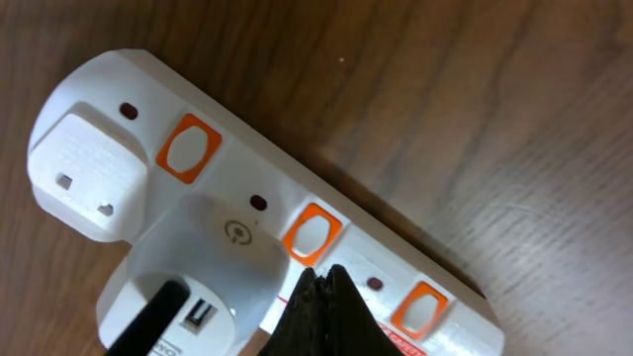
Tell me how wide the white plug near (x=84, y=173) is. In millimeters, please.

43

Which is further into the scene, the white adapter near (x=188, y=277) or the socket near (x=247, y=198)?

socket

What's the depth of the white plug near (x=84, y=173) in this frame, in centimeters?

11.6

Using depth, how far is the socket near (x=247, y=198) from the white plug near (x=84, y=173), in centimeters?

6.0

